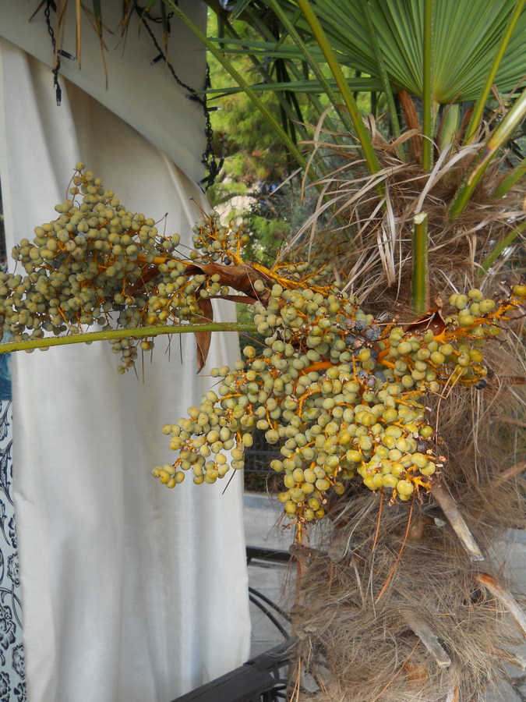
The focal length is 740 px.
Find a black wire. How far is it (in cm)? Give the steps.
Position in the image: (197, 98)
Edge pixels: (136, 5), (217, 173)
Apparent size = sqrt((217 - 136)^2 + (173 - 5)^2) = 187 px
True size: about 42.4 cm
Distance = focal length * true size / apparent size = 740 * 42.4 / 187 = 167.8 cm
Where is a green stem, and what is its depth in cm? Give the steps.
Position in the image: (419, 264)
Edge pixels: (419, 316), (420, 212)
Apparent size = sqrt((420 - 419)^2 + (316 - 212)^2) = 104 px
True size: about 13.5 cm
Distance = focal length * true size / apparent size = 740 * 13.5 / 104 = 96.1 cm
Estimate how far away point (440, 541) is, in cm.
105.5
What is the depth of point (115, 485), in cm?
153.7
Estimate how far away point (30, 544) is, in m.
1.384
